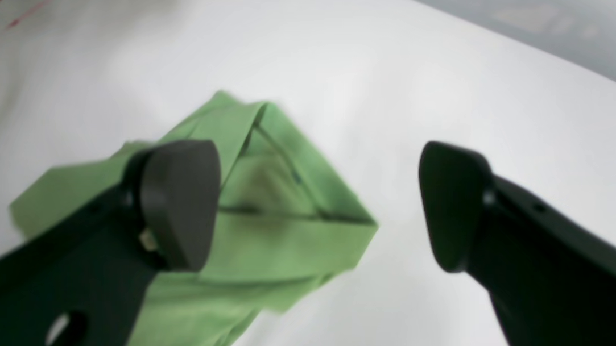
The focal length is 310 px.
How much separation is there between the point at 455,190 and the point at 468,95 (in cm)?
31.4

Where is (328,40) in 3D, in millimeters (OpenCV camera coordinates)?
(25, -162, 381)

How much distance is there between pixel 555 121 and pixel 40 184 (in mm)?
528

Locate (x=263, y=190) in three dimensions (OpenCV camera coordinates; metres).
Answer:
(-0.041, 0.017, 0.293)

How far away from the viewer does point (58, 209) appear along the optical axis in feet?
0.935

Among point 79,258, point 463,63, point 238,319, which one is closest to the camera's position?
point 79,258

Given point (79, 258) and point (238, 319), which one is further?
point (238, 319)

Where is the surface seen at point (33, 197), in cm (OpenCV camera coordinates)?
(-25.2, 2.3, 29.1)

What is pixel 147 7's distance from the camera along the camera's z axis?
0.404 m

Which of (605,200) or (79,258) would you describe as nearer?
(79,258)

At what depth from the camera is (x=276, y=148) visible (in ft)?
1.023

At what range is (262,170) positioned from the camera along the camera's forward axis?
302 millimetres

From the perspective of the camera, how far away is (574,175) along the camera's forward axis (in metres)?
0.304

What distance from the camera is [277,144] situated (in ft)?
1.028

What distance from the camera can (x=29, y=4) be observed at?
0.406m

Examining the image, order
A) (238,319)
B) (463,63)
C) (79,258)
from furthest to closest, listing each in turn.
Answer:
(463,63)
(238,319)
(79,258)

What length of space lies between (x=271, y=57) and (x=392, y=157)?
0.604 feet

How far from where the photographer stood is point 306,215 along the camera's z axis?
283 mm

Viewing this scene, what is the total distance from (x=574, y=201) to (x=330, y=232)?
24.1 cm

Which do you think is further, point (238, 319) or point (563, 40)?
point (563, 40)

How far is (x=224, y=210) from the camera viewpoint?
280 millimetres

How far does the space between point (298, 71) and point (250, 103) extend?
0.228 ft

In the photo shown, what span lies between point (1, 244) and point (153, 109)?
0.176 meters
